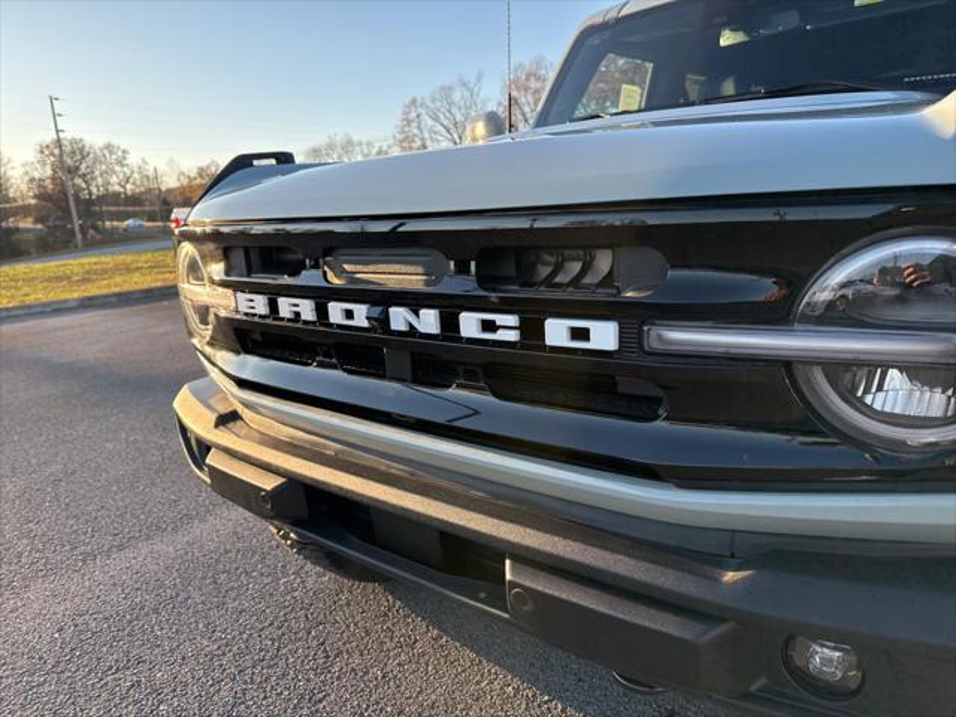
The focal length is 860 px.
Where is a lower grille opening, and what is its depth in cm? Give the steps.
Position in the image: (475, 375)
Endpoints: (239, 342), (663, 405)
Size in pixels = √((663 - 239)² + (405 - 342)²) = 429 px
Actual size ≈ 62.6 cm
Distance = focal length · actual size / size in pixels = 860 · 62.6 / 429 = 125.5 cm
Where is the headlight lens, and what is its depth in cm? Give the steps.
Position in the image: (197, 293)
Endpoints: (184, 242), (208, 339)
Size in pixels = √((208 - 184)² + (339 - 242)²) = 100 px
Actual size ≈ 20.4 cm
Distance = focal length · actual size / size in pixels = 860 · 20.4 / 100 = 175.4 cm
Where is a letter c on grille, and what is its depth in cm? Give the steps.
Position in the image: (481, 326)
Endpoints: (459, 323), (520, 332)
Size in pixels = √((520 - 459)² + (332 - 323)²) = 62 px
Actual size ≈ 8.9 cm
Distance = focal length · actual size / size in pixels = 860 · 8.9 / 62 = 123.5 cm
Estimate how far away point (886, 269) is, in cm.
98.9
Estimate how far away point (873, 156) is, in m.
0.979
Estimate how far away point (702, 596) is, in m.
1.052
